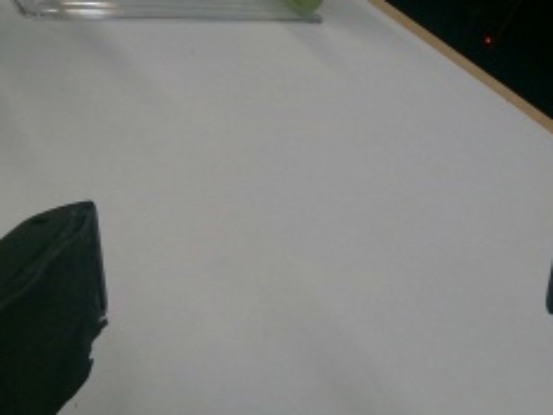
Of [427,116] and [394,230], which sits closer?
[394,230]

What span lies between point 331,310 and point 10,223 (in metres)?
0.126

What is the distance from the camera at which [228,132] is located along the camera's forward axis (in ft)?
0.897

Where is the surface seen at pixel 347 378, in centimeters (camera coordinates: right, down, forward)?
(2.6, 6.2, 18.7)

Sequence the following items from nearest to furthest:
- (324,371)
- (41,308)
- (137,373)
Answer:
(41,308)
(137,373)
(324,371)

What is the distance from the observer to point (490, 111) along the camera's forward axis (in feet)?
1.388

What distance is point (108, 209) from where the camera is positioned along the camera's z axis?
0.677 feet

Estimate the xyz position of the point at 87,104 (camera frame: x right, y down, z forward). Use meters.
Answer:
(-0.093, -0.051, 0.250)

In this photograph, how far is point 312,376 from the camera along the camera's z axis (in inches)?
7.20

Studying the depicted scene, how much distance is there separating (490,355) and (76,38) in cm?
27.1

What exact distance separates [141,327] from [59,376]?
3.93 inches

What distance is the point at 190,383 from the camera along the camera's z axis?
0.544 ft

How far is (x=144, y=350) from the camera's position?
168mm

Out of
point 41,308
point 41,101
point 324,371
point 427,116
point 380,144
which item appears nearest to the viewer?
point 41,308

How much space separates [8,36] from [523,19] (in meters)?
1.851

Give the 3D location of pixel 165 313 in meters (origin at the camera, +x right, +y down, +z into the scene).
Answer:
(-0.039, 0.037, 0.181)

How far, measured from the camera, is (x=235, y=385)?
170mm

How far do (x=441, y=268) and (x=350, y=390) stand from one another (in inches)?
3.71

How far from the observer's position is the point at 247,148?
0.882ft

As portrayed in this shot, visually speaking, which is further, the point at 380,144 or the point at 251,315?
the point at 380,144

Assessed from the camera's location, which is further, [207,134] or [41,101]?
[207,134]

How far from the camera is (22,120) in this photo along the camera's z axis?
22.6cm

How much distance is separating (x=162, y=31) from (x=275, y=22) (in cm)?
11.1
